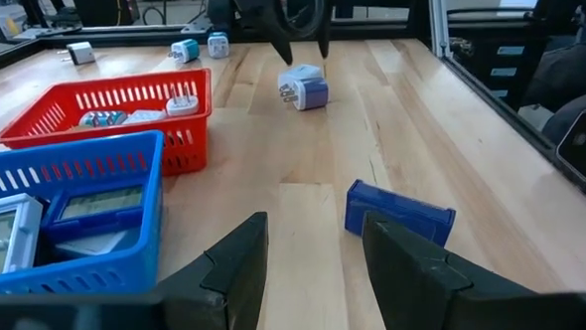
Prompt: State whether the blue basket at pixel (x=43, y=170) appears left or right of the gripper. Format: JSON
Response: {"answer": "left"}

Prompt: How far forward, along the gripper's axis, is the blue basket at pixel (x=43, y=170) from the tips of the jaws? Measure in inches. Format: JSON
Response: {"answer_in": 4.2}

